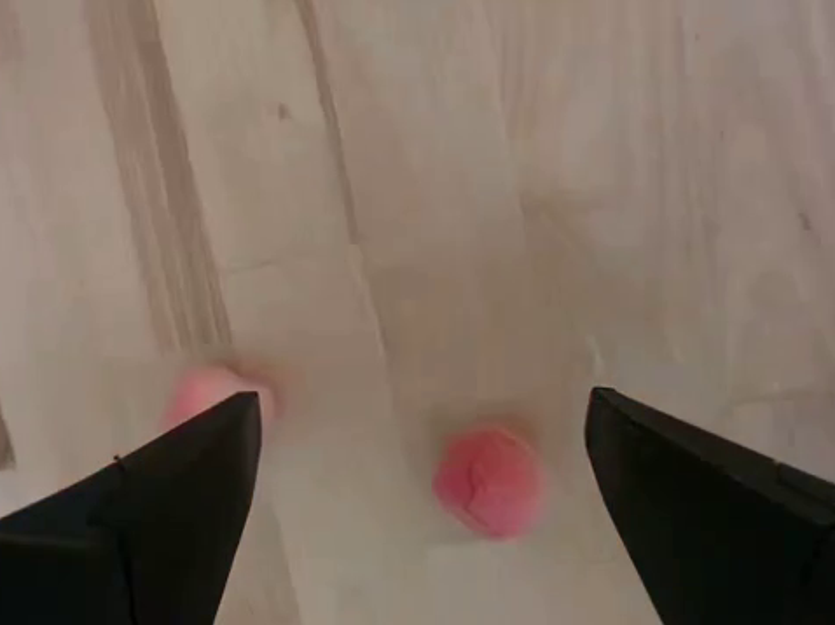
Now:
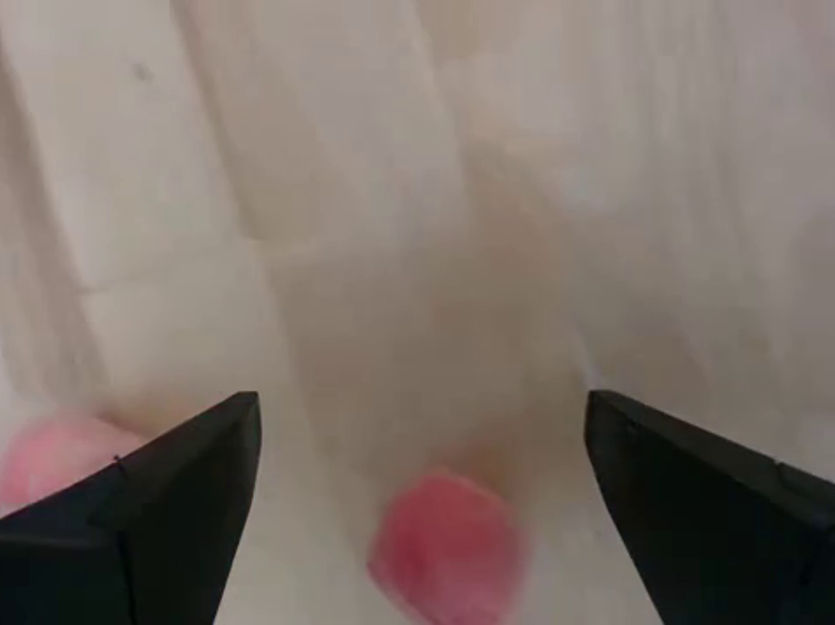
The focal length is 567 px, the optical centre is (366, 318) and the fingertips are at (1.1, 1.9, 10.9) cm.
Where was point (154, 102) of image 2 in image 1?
[290, 137]
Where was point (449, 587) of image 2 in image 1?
[495, 504]
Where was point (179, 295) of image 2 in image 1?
[294, 281]
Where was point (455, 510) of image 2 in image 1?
[500, 453]
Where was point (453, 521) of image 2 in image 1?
[499, 460]
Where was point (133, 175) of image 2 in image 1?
[267, 189]
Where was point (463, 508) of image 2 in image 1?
[504, 452]
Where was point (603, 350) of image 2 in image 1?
[608, 346]
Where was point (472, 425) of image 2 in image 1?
[511, 393]
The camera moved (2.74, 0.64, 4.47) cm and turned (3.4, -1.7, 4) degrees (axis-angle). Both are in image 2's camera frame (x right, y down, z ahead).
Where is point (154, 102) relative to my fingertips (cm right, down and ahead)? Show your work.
In image 1: (290, 137)
Lens distortion: small
Without the rotation = (290, 137) rotated by (-3.4, 1.7, -4) degrees = (297, 179)
Disparity in x = 297 - 154 = 143 px
Pixels from centre = 297 - 366 = -69 px
Depth = (focal length * move right - pixels from centre * move ahead) / disparity = (567 * 2.74 - (-69) * 4.47) / 143 = (1553.58 - (-308.43)) / 143 = 1862.01 / 143 = 13.0 cm
Right of the camera = (x - centre x) * depth / focal length = (154 - 366) * 13.0 / 567 = -4.9 cm
Down from the camera = (y - centre y) * depth / focal length = (102 - 318) * 13.0 / 567 = -5.0 cm
Offset = (right, down, depth) - fingertips = (-4.9, -5.0, 13.0) - (1.1, 1.9, 10.9) = (-6.0, -6.9, 2.1) cm
Is that point where the fingertips would close? no
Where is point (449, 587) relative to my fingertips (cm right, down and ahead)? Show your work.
In image 1: (495, 504)
Lens distortion: small
Without the rotation = (495, 504) rotated by (-3.4, 1.7, -4) degrees = (530, 533)
Disparity in x = 530 - 449 = 81 px
Pixels from centre = 530 - 366 = 164 px
Depth = (focal length * move right - pixels from centre * move ahead) / disparity = (567 * 2.74 - 164 * 4.47) / 81 = (1553.58 - 733.08) / 81 = 820.5 / 81 = 10.1 cm
Right of the camera = (x - centre x) * depth / focal length = (449 - 366) * 10.1 / 567 = 1.5 cm
Down from the camera = (y - centre y) * depth / focal length = (587 - 318) * 10.1 / 567 = 4.8 cm
Offset = (right, down, depth) - fingertips = (1.5, 4.8, 10.1) - (1.1, 1.9, 10.9) = (0.4, 2.9, -0.8) cm
Is that point where the fingertips would close? no
